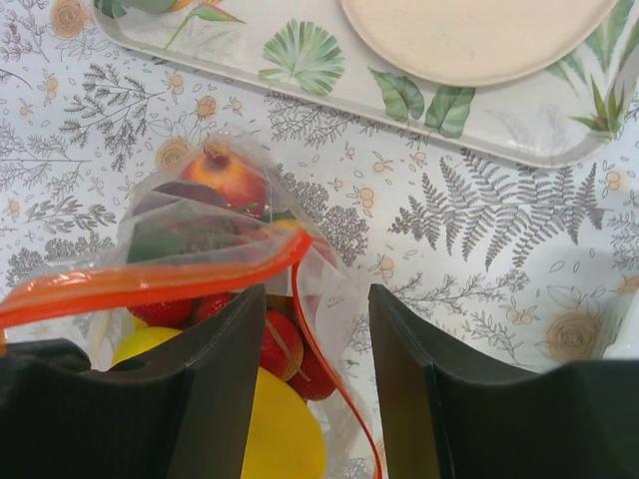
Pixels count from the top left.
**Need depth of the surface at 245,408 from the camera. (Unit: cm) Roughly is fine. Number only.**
11

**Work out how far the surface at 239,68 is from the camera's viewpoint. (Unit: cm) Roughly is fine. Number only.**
34

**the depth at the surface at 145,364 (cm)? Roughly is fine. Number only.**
7

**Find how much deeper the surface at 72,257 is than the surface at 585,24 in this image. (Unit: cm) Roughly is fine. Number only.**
12

